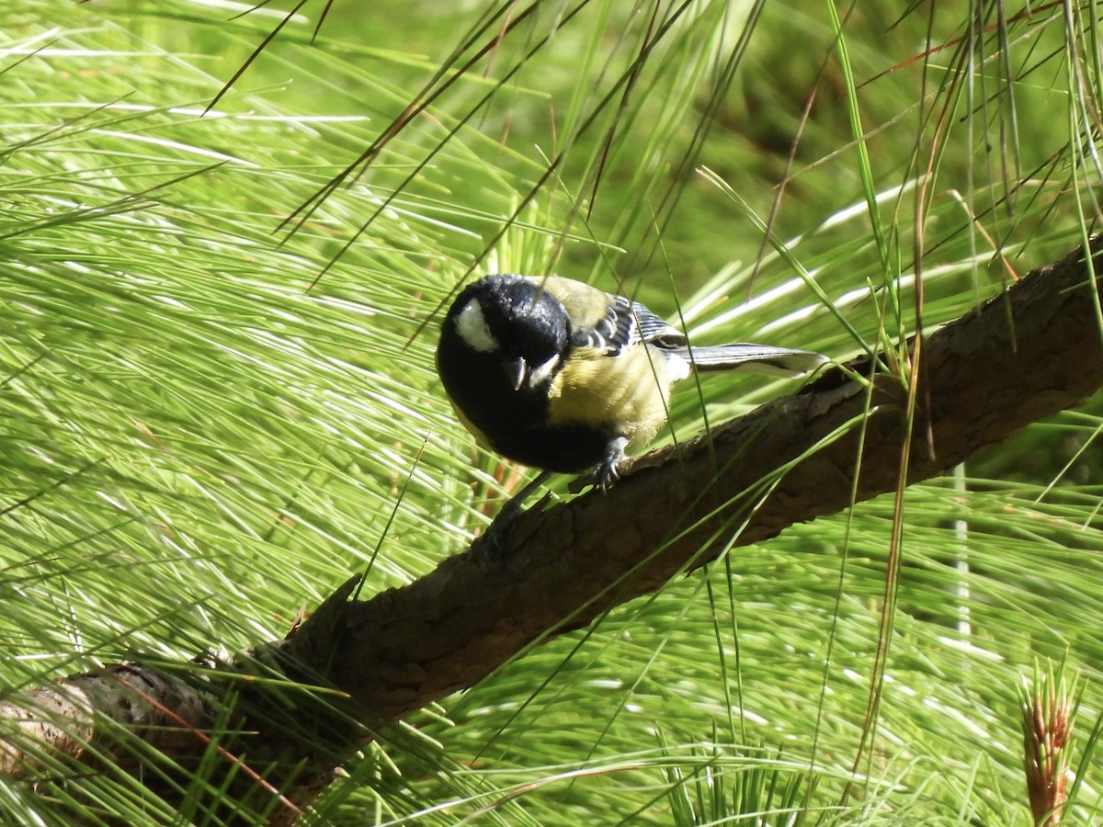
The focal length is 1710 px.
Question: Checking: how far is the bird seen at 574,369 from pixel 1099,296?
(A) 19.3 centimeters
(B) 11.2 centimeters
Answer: (A) 19.3 centimeters

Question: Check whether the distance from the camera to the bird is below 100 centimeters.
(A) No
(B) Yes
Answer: (B) Yes

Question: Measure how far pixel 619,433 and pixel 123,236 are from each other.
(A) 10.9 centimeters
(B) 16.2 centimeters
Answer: (B) 16.2 centimeters

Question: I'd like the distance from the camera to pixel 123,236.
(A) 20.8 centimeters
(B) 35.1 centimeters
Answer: (B) 35.1 centimeters

